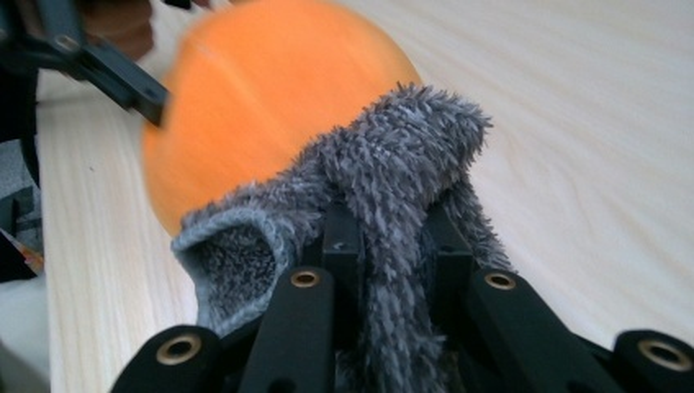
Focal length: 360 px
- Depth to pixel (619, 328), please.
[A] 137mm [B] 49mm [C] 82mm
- [A] 137mm
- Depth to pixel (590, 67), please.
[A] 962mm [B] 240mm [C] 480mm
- [B] 240mm
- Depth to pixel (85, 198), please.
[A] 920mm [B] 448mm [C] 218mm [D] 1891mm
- [C] 218mm
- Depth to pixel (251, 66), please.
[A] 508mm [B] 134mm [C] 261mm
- [B] 134mm
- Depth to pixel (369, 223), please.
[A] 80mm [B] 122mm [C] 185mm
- [A] 80mm
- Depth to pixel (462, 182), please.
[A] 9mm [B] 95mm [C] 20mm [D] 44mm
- [B] 95mm
